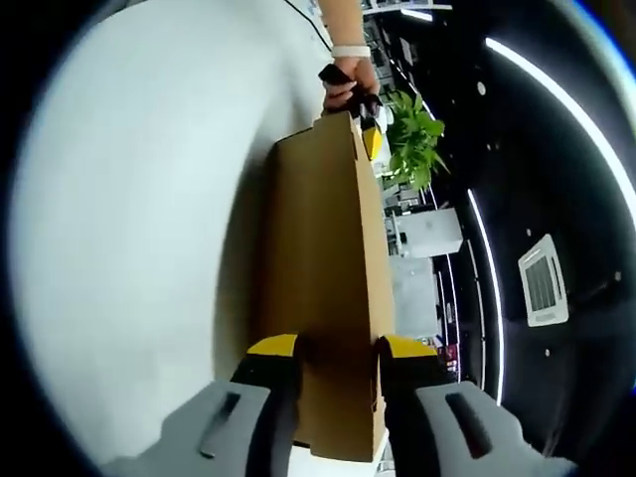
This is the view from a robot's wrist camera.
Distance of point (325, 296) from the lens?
0.123 m
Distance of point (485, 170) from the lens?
2.834 m
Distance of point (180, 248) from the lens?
0.107 m
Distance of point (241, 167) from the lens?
0.173 m
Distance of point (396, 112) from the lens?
0.600 m
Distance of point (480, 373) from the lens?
3.265 m
